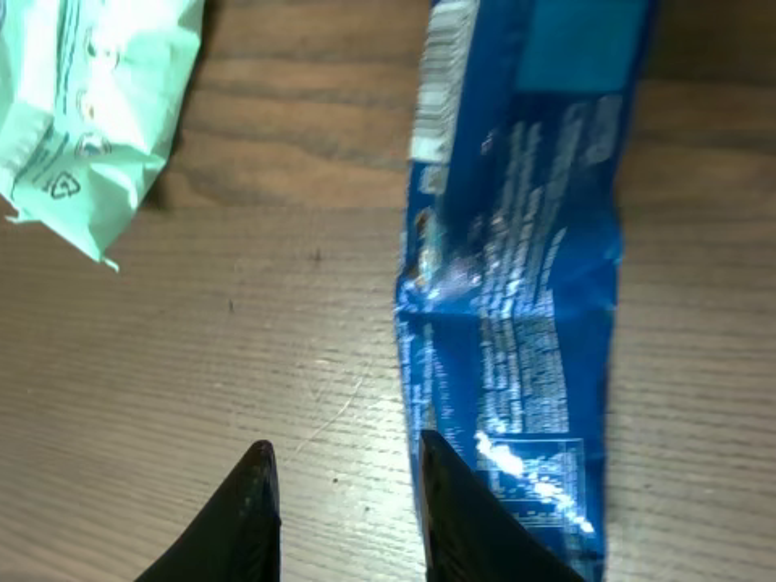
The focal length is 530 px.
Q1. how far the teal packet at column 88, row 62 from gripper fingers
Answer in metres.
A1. 0.135 metres

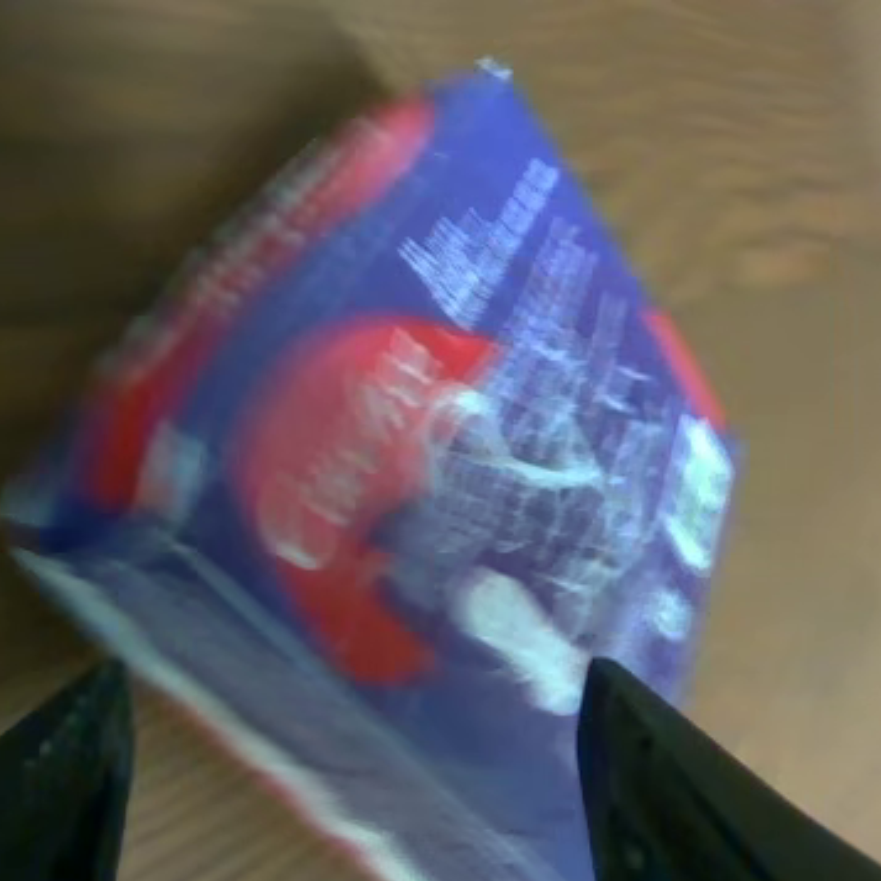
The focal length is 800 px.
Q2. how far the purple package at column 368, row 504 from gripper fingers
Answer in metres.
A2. 0.030 metres

